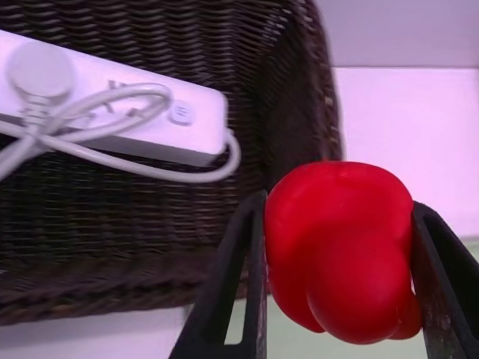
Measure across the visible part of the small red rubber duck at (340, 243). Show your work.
Real size ≈ 4.5 cm
Edges: (335, 161), (346, 341)
Size in pixels = sqrt((346 - 335)^2 + (341 - 161)^2) = 180 px
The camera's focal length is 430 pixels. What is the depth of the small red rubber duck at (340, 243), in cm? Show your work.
Distance from the camera = focal length * real size / size in pixels = 430 * 4.5 / 180 = 10.8 cm
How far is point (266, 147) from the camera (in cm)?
33.0
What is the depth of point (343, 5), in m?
0.307
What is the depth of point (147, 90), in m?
0.248
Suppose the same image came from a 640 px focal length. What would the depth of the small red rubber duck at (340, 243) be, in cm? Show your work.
Distance from the camera = focal length * real size / size in pixels = 640 * 4.5 / 180 = 16.0 cm
